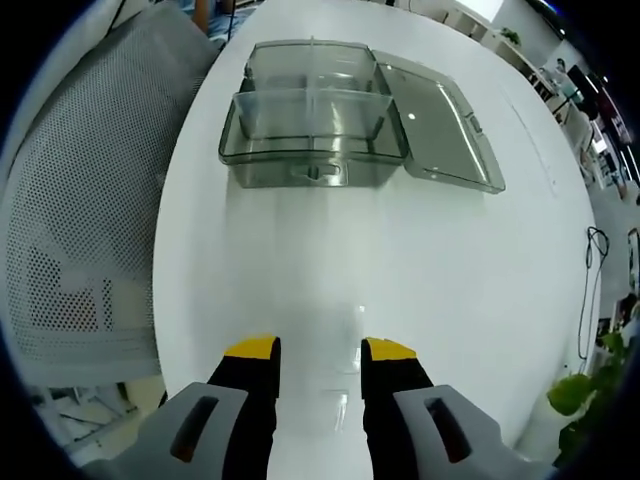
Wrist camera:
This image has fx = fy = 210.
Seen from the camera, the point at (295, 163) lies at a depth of 115 mm.
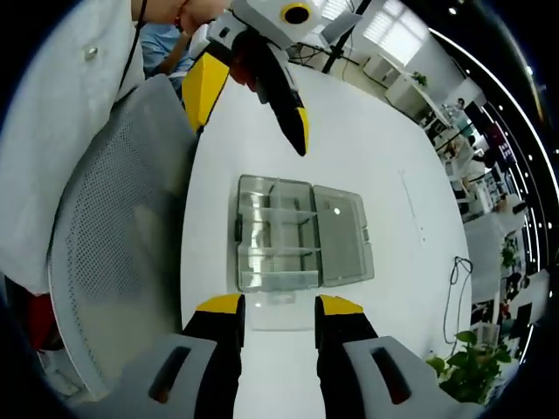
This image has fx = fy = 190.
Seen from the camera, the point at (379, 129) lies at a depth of 553 mm.
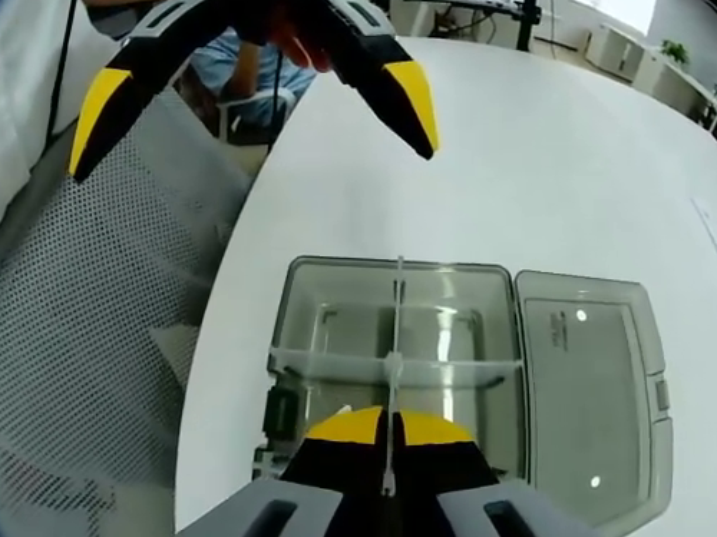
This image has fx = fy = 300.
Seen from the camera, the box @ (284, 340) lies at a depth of 143 mm.
